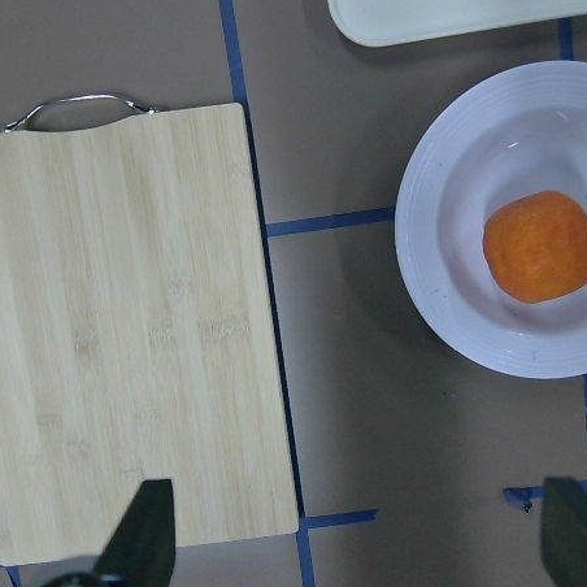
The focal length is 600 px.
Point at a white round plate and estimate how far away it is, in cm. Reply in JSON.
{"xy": [578, 129], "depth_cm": 43.1}
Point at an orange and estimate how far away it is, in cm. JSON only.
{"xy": [540, 246], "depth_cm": 39.9}
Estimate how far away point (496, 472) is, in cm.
48.3
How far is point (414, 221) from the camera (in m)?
0.425
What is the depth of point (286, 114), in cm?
44.3
